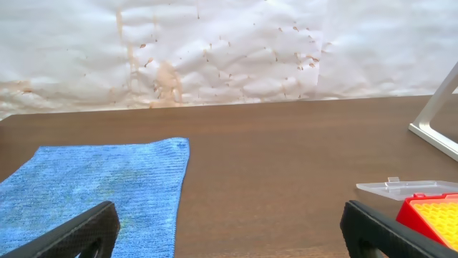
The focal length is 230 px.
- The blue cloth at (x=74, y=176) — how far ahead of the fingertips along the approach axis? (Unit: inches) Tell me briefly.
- 8.9 inches or so.
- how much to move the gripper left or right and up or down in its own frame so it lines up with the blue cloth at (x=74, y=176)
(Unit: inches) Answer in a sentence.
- You'd move 10.6 inches to the left and 6.7 inches down.
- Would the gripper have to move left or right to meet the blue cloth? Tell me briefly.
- Left for the blue cloth.
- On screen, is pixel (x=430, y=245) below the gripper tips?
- Yes.
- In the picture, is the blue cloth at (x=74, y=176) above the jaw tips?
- Yes.
